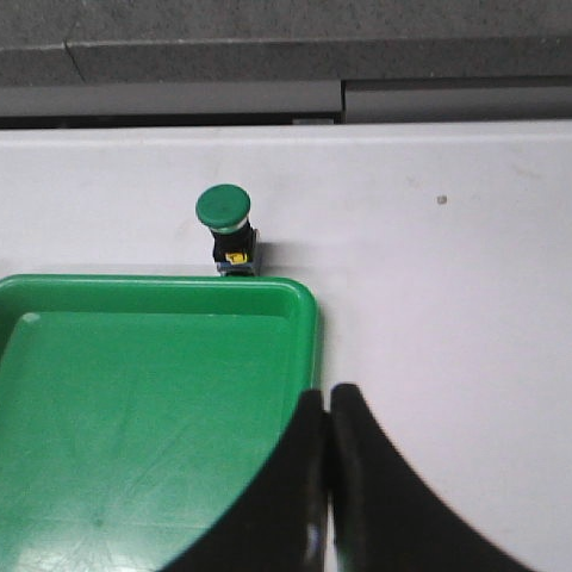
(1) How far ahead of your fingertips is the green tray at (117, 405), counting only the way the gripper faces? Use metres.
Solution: 0.250 m
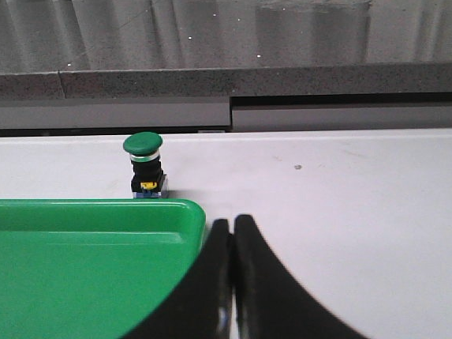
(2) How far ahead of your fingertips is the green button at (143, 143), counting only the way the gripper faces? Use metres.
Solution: 0.253 m
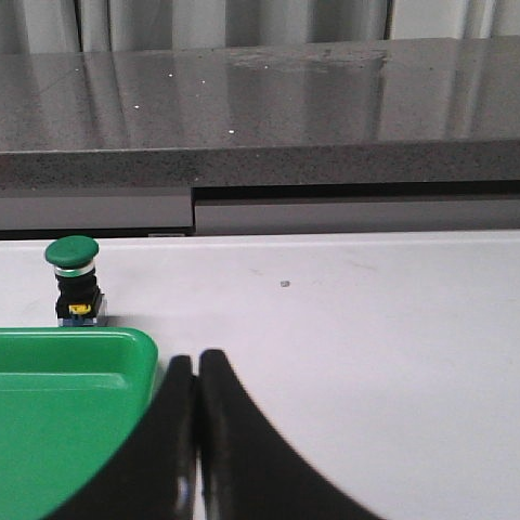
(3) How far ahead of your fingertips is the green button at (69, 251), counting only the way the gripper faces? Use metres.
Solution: 0.254 m
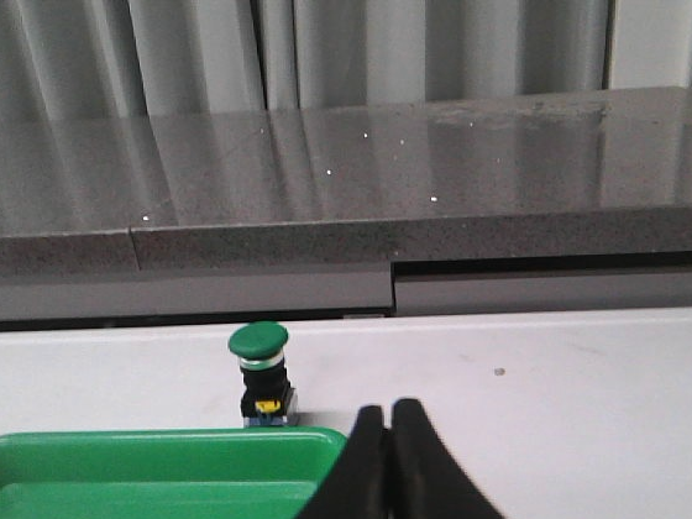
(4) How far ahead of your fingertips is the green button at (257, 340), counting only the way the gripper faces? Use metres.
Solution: 0.246 m
